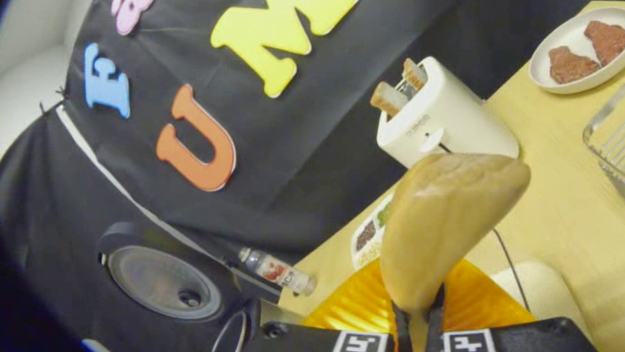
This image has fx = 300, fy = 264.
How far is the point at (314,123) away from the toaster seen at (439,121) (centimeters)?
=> 46.8 cm
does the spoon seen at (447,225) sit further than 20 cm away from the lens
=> nope
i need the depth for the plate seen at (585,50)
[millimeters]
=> 264 mm
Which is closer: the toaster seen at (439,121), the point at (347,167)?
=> the toaster seen at (439,121)
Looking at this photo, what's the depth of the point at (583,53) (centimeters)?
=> 26.7 cm
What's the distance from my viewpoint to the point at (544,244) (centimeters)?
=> 21.2 cm
